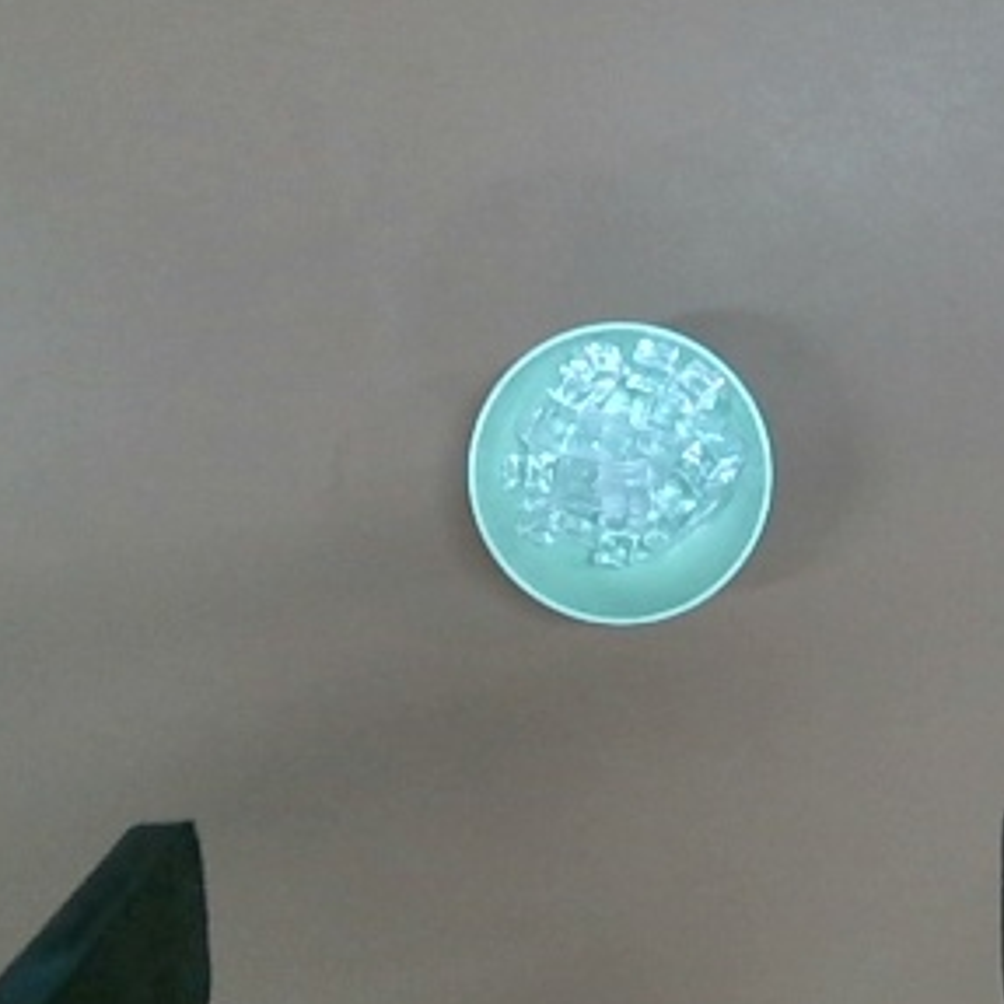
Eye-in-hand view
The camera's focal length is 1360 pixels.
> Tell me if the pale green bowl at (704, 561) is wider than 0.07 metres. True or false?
true
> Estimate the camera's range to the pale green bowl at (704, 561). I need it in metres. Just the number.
0.624
